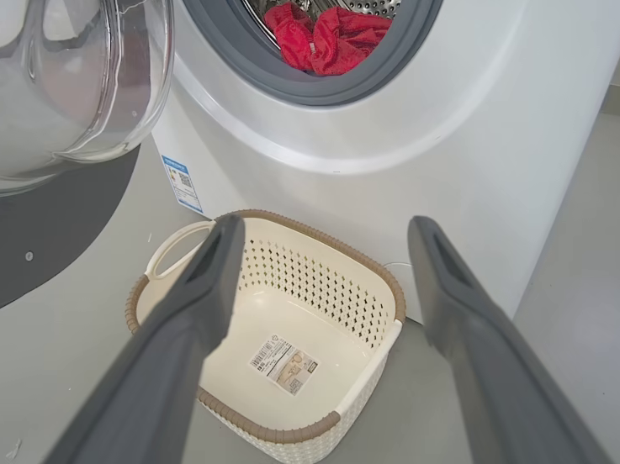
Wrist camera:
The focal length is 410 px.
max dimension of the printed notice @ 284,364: 3 inches
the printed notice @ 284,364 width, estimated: 2 inches
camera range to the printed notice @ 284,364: 22 inches
